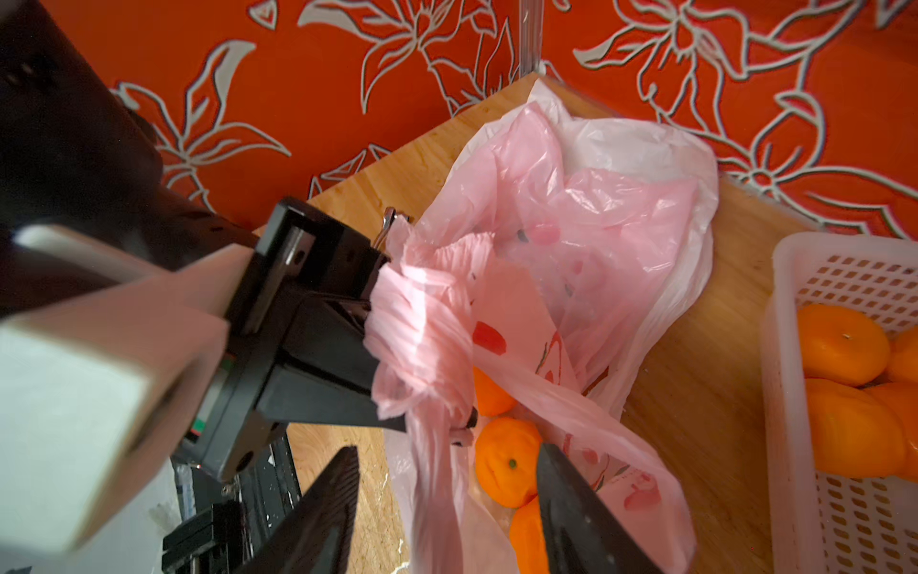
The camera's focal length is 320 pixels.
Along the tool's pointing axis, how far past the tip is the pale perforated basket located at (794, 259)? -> About 9.1 inches
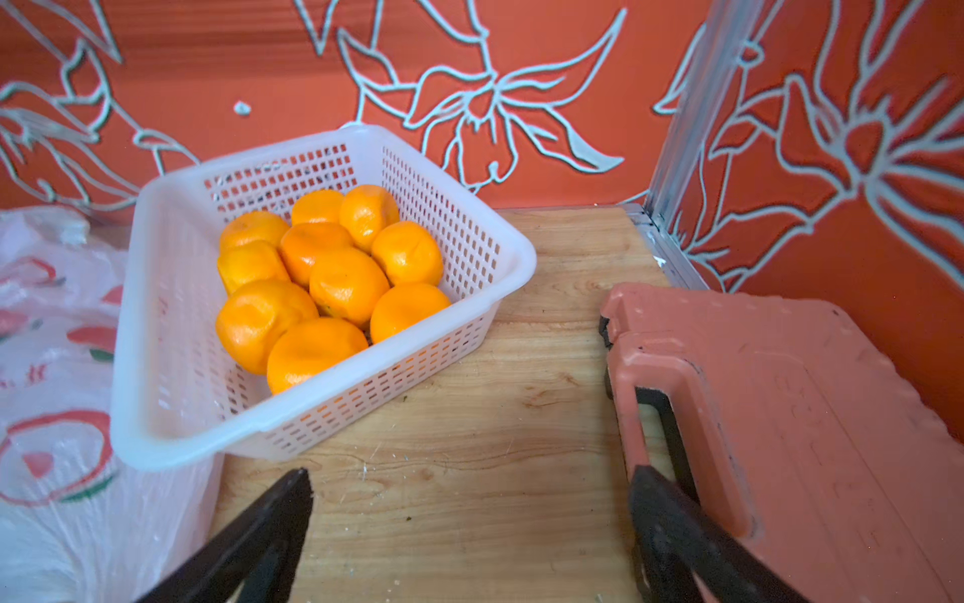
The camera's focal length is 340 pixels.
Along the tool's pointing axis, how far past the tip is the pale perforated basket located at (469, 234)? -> About 9.2 inches
